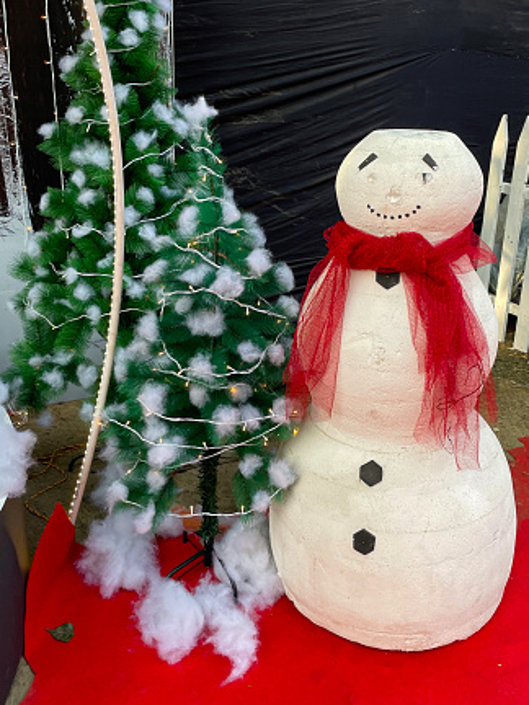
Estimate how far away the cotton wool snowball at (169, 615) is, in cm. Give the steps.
Endpoints: (144, 595), (196, 645)
Actual size ≈ 25.2 cm
Size in the image = √((196 − 144)² + (645 − 595)²) = 72 px
Focal length ≈ 640 px
Depth = focal length × actual size / size in the image = 640 × 25.2 / 72 = 224.0 cm
